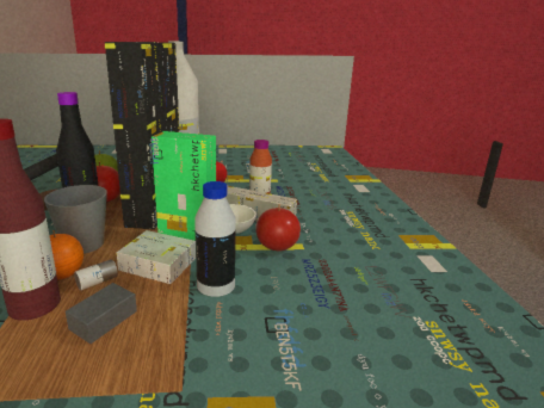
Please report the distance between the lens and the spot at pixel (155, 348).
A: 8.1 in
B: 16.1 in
B
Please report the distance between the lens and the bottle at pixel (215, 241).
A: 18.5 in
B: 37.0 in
A
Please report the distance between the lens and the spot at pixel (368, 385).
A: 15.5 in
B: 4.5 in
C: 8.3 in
A
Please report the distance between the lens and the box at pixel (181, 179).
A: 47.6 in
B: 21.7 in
B
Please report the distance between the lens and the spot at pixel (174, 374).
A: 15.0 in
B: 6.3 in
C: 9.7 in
A
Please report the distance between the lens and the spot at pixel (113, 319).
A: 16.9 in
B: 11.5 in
A
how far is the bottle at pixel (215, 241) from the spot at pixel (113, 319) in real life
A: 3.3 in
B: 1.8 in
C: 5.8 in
C
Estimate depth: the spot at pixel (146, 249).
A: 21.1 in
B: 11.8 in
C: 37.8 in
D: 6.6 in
A
